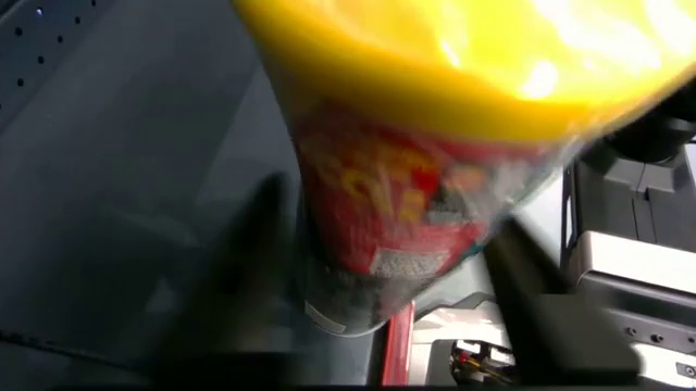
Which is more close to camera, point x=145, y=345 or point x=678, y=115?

Point x=145, y=345

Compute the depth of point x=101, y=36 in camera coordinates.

About 32.0 cm

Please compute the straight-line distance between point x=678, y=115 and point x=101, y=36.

About 59.2 cm

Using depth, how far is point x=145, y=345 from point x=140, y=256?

About 5.6 cm

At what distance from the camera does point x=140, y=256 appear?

About 22.8 cm

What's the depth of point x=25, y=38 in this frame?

About 26.8 cm

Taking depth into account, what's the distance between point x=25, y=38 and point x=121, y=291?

About 21.3 cm

